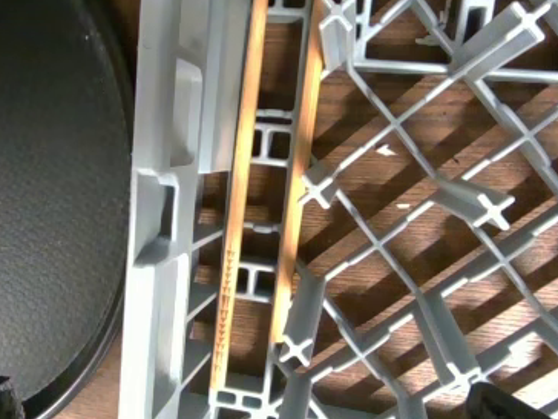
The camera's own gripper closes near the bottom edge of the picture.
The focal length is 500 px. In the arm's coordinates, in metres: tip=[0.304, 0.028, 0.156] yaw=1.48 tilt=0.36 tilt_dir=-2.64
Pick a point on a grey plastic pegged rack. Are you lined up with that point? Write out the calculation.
Grey plastic pegged rack: pixel (160, 258)
Where the gripper would land: (307, 250)
Gap right in the image ≈ -0.042 m
Gap up in the image ≈ 0.013 m
Image right, in the arm's axes = (cos(yaw), sin(yaw)) = (cos(1.48), sin(1.48)) = (0.091, 0.996)
Image up, in the arm's axes = (-sin(yaw), cos(yaw)) = (-0.996, 0.091)
Move = gap right × image right + gap up × image up = -0.042 × (0.091, 0.996) + 0.013 × (-0.996, 0.091) = (-0.017, -0.041) m
Goal = tip + move = (0.304, 0.028) + (-0.017, -0.041) = (0.287, -0.013) m
Length of the move = √((-0.017)² + (-0.041)²) = 0.044 m
Lined up (within 0.02 m)? 0.044 ≥ 0.02, so no
